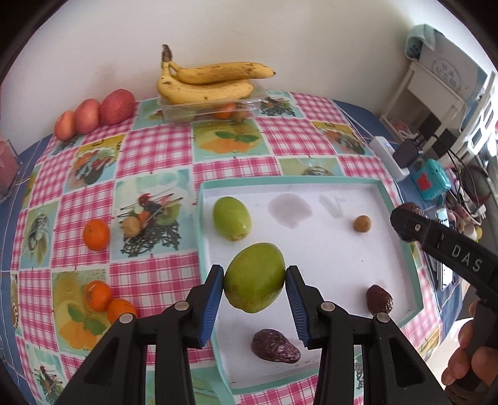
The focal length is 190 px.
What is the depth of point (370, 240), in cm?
24.4
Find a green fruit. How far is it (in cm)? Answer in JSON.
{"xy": [255, 277], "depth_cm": 10.4}
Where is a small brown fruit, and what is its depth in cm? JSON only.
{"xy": [379, 300], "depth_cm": 17.9}
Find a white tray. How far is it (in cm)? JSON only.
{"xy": [341, 260], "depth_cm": 22.2}
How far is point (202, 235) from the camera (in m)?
0.192
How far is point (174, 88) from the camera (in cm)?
22.6
